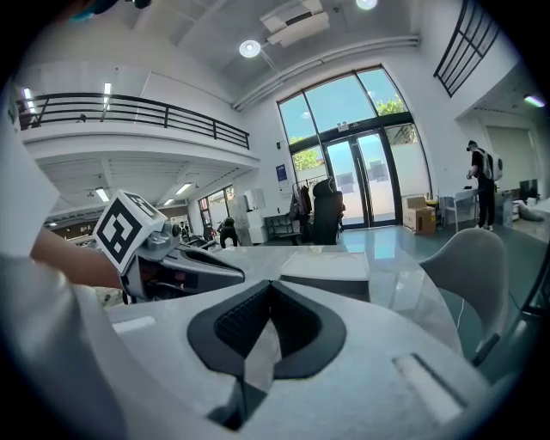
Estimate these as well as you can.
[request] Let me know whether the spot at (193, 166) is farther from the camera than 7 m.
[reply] Nope
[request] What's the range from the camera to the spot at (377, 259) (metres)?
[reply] About 0.412 m
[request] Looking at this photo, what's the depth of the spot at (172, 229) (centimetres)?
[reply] About 15.5 cm
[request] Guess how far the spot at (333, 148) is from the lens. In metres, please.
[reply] About 3.133 m
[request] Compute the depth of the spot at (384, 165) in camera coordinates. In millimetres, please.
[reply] About 2539 mm
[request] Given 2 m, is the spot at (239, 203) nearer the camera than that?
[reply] Nope
